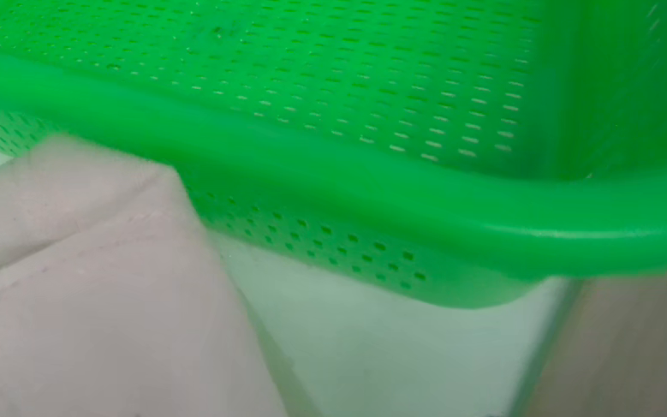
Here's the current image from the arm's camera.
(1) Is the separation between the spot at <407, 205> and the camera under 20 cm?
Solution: Yes.
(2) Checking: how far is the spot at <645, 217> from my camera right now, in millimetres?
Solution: I'd estimate 108 mm.
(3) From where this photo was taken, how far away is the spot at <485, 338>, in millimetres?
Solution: I'd say 201 mm.
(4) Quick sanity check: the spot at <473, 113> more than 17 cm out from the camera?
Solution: Yes.
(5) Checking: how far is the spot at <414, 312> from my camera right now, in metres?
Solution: Approximately 0.205 m.
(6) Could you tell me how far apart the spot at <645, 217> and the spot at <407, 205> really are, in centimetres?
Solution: 3.5 cm
